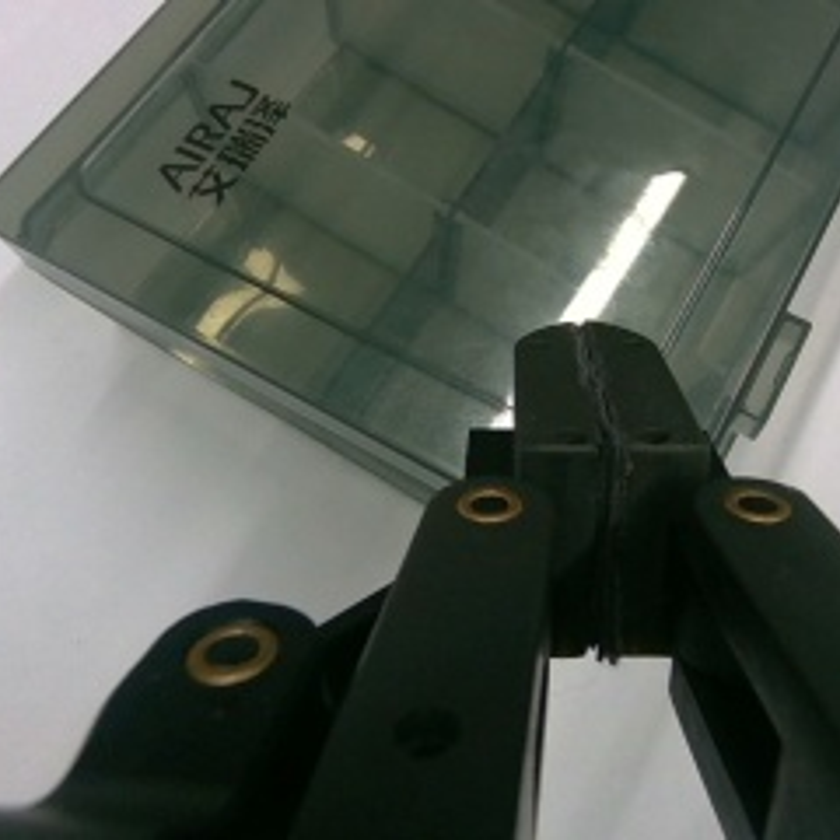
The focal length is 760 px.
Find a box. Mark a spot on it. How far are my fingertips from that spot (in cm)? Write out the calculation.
Where the fingertips would meet: pixel (593, 434), depth ≈ 11.2 cm
Box: pixel (484, 208), depth ≈ 19.8 cm
Forward = object depth - fingertip depth = 19.8 - 11.2 = 8.6 cm
Right of the fingertips ≈ -2.0 cm
Down from the fingertips ≈ -5.7 cm
Total distance = √(forward² + right² + down²) = √(8.6² + (-2.0)² + (-5.7)²) = 10.5 cm
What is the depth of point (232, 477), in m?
0.174
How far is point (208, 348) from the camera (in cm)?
14.2
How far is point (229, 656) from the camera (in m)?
0.062
